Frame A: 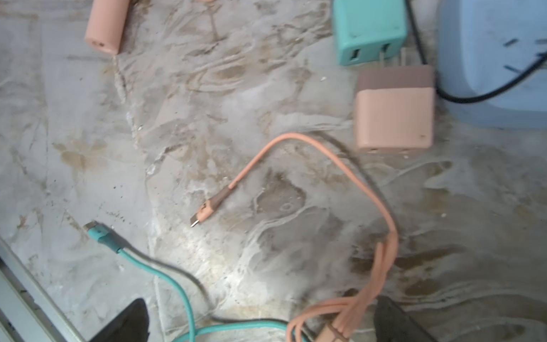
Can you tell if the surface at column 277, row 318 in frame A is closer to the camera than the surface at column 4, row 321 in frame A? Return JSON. {"value": true}
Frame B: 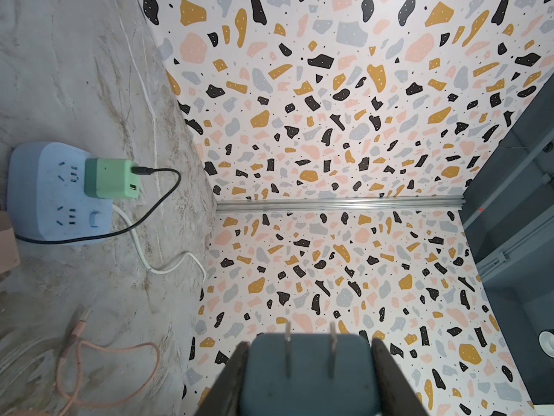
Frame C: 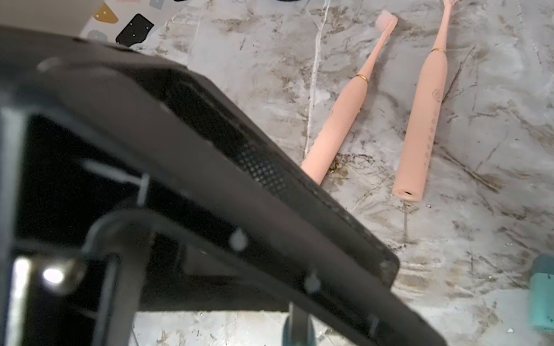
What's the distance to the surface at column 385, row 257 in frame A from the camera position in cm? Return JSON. {"value_cm": 14.9}
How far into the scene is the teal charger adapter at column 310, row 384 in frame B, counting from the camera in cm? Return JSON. {"value_cm": 7.2}
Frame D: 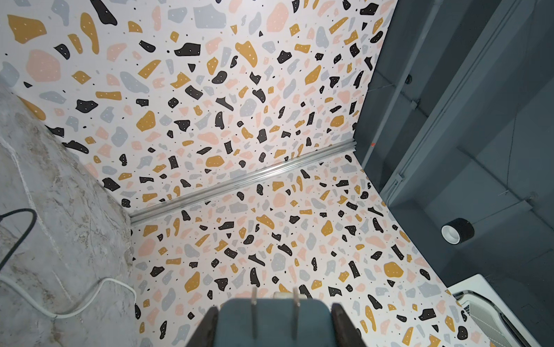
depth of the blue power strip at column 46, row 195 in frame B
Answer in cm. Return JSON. {"value_cm": 26.2}
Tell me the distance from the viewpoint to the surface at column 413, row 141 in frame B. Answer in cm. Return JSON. {"value_cm": 75.1}
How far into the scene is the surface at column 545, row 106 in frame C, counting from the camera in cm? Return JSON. {"value_cm": 30.9}
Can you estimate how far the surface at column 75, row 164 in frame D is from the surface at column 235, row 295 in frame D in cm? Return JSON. {"value_cm": 54.6}
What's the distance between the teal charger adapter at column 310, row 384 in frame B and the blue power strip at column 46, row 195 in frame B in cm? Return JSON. {"value_cm": 29.9}
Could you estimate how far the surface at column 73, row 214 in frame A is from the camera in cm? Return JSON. {"value_cm": 19.9}
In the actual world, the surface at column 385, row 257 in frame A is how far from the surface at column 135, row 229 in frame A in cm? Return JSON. {"value_cm": 18.5}
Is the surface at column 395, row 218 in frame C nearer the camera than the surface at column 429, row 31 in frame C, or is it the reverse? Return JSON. {"value": "surface at column 395, row 218 in frame C"}
